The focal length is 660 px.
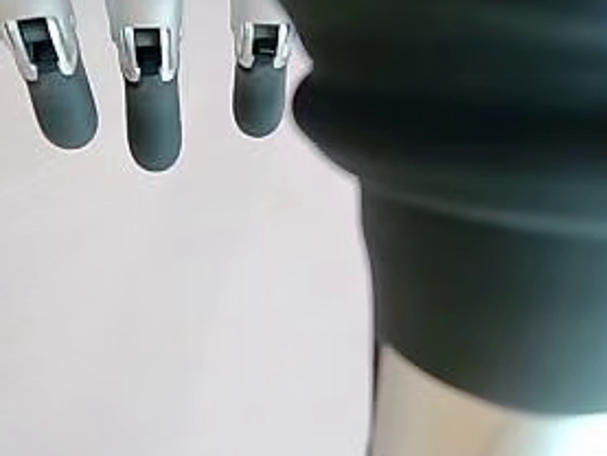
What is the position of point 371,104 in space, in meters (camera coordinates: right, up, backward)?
(0.006, 0.011, -0.061)

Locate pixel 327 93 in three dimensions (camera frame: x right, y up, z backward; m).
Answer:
(0.002, 0.013, -0.064)

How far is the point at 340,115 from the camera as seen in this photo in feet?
0.208

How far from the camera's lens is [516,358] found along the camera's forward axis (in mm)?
64

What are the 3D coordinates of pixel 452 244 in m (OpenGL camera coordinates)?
(0.013, -0.001, -0.061)

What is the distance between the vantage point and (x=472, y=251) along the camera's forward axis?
61 millimetres

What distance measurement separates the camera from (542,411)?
67mm

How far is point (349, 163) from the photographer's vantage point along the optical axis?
65 millimetres

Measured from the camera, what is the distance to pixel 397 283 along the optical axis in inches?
2.64

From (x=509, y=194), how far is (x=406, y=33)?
0.050 feet

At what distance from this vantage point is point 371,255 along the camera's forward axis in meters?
0.071

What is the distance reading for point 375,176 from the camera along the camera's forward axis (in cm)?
6.4

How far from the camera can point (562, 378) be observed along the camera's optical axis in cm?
6.6
